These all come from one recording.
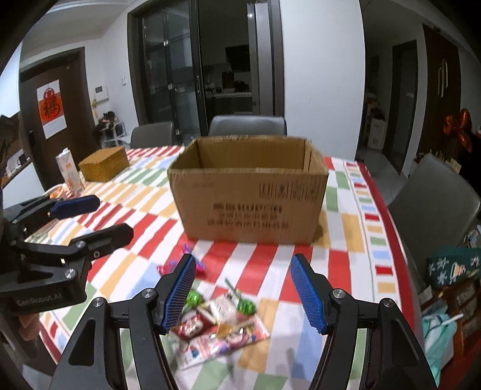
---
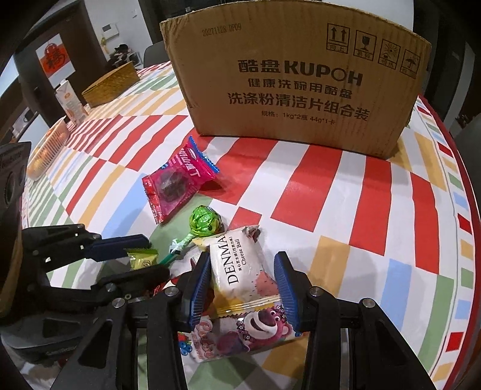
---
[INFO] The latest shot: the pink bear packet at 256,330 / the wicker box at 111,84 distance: 73cm.
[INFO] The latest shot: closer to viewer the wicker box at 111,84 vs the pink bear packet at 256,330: The pink bear packet.
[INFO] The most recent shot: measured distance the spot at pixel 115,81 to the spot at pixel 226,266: 70cm.
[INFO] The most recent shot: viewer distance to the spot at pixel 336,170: 16cm.
